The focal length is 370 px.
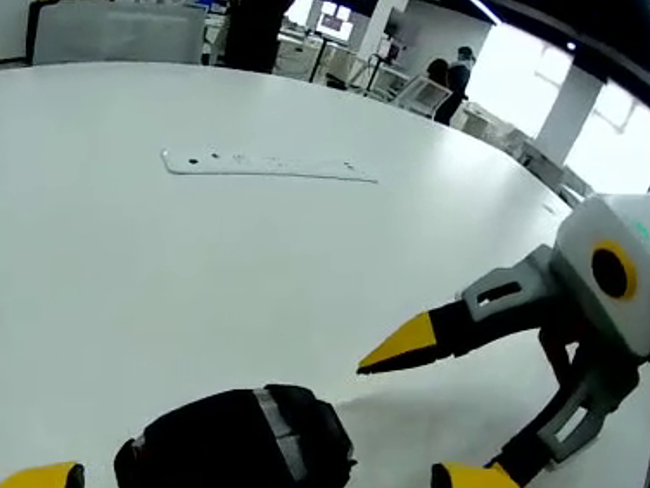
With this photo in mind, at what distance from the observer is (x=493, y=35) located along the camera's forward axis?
4.380 meters

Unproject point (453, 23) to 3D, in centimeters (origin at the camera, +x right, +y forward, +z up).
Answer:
(211.0, 482.0, 357.2)

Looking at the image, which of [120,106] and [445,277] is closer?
[445,277]

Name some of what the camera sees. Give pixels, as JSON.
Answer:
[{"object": "tape measure", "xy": [239, 471]}]

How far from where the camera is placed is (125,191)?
301 mm

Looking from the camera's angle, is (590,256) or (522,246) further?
(522,246)

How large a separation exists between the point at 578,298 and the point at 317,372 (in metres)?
0.159

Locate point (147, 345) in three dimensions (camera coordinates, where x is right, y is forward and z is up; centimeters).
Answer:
(-10.2, 18.7, -5.6)

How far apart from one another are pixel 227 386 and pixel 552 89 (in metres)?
5.313

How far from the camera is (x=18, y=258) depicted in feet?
0.638

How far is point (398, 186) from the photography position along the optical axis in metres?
0.556

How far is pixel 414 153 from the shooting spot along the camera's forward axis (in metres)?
0.782

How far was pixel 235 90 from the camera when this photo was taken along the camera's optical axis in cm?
72.8

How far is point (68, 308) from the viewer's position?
7.19 inches

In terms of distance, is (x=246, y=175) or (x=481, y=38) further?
(x=481, y=38)

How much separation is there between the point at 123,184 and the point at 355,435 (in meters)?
0.294

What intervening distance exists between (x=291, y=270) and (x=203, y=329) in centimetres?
9.7

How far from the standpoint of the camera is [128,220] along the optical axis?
270mm
